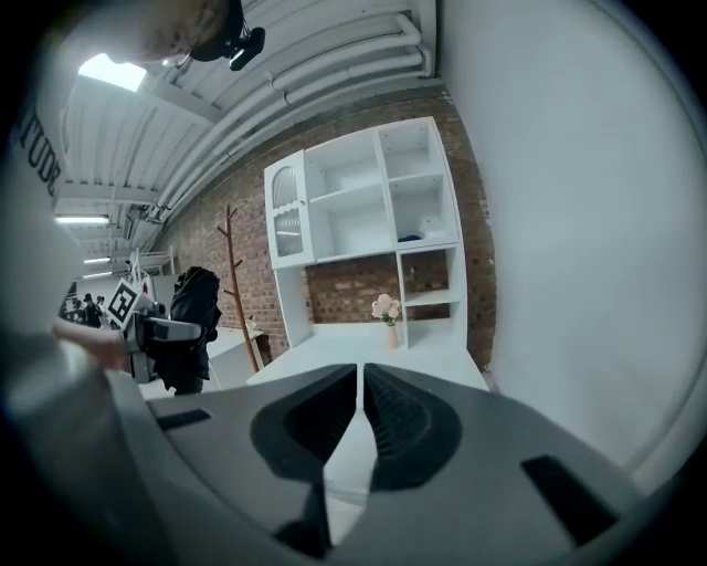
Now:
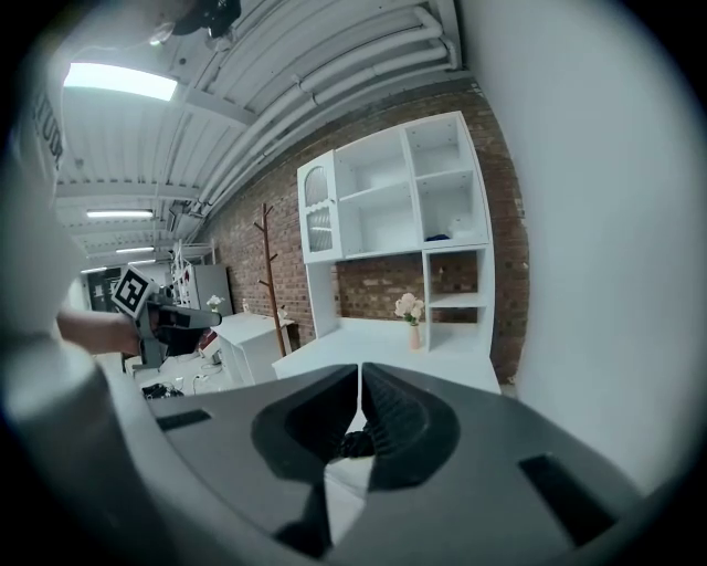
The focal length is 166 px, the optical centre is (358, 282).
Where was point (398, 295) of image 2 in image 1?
[372, 297]
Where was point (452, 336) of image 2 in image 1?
[428, 333]
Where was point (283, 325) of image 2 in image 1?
[252, 337]
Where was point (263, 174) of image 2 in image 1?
[226, 175]
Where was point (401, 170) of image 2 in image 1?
[373, 172]
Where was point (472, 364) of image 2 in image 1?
[450, 358]
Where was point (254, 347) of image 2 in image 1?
[223, 363]
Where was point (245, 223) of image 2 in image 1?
[206, 228]
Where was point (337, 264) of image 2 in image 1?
[307, 269]
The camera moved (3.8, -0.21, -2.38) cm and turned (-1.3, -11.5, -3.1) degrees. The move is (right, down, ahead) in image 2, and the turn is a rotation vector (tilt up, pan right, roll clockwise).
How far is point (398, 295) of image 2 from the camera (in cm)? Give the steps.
In image 1: (372, 297)
Lens distortion: small
Corrected for the turn = (372, 297) rotated by (1.3, 11.5, 3.1) degrees = (406, 295)
Disparity in x = 406 - 398 = 8 px, too small to triangulate
Depth ≈ 110.5 cm
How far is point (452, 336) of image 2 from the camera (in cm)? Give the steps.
In image 1: (428, 333)
Lens distortion: too large to triangulate
Depth ≈ 84.5 cm
